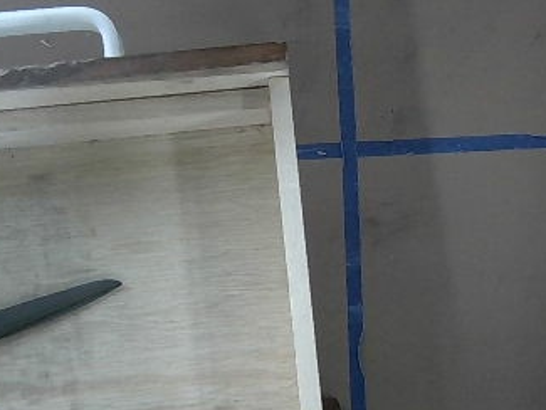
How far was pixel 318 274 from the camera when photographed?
0.497 meters

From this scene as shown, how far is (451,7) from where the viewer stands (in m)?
0.485

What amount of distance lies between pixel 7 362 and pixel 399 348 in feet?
0.786

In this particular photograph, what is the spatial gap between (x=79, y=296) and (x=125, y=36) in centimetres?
18.2

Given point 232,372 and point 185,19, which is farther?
point 185,19

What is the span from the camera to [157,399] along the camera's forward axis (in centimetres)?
38.2

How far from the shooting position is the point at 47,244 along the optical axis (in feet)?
1.279

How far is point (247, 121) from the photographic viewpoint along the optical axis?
374 millimetres

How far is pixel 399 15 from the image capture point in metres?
0.487

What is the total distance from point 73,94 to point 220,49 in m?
0.069

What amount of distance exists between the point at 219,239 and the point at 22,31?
13.1cm

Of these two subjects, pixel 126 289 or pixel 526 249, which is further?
pixel 526 249

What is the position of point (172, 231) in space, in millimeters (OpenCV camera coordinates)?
(-49, 13, 388)

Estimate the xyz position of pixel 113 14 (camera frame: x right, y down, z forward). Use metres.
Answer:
(-0.097, -0.116, 0.491)

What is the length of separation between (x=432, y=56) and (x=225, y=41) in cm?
12.9

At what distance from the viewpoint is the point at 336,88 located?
490 millimetres

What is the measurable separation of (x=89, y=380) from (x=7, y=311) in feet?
0.168

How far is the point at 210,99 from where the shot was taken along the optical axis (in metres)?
0.359

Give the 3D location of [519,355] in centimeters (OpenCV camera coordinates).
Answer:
(16.2, 9.8, 49.8)

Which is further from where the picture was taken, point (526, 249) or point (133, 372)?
point (526, 249)

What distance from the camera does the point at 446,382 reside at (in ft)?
1.639
